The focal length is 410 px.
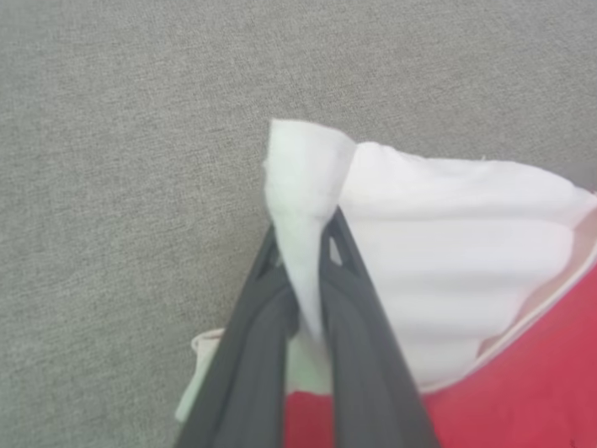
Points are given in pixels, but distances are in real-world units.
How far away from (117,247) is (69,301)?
0.093 ft

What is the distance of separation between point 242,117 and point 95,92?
8.1 cm

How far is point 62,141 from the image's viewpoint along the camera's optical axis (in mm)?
210

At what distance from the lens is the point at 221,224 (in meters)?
0.20

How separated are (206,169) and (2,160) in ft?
0.32

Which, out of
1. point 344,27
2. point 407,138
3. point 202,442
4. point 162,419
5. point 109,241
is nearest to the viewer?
point 202,442

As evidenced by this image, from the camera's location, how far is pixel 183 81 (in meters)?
0.23

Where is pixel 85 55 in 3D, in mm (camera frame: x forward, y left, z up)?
(234, 122, 97)

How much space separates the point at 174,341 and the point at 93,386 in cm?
3.3

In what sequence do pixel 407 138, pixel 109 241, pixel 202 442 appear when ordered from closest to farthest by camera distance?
pixel 202 442 < pixel 109 241 < pixel 407 138

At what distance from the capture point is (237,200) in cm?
20.3

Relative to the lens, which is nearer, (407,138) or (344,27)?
(407,138)

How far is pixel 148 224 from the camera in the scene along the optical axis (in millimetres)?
196

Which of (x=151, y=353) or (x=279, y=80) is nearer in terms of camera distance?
(x=151, y=353)

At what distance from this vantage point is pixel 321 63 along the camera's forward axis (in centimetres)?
24.1

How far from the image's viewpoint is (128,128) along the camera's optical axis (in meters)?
0.21

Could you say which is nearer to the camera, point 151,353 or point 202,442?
point 202,442

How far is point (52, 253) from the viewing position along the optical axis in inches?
7.42

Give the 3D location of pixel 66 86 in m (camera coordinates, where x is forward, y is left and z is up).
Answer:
(0.224, 0.126, 0.075)

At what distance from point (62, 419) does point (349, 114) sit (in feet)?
0.62

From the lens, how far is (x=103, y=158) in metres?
0.21

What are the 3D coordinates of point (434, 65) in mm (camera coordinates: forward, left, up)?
(246, -86, 100)

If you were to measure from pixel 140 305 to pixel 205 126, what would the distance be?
3.70 inches
